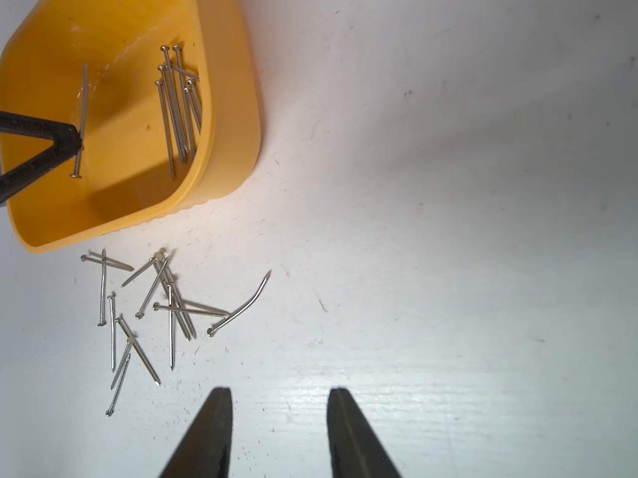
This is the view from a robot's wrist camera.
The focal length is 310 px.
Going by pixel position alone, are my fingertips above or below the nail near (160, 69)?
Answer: In the image, the fingertips are below the nail near (160, 69).
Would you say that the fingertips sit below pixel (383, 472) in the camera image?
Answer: No.
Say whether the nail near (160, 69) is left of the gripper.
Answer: yes
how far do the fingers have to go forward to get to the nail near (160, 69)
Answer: 212 millimeters or so.
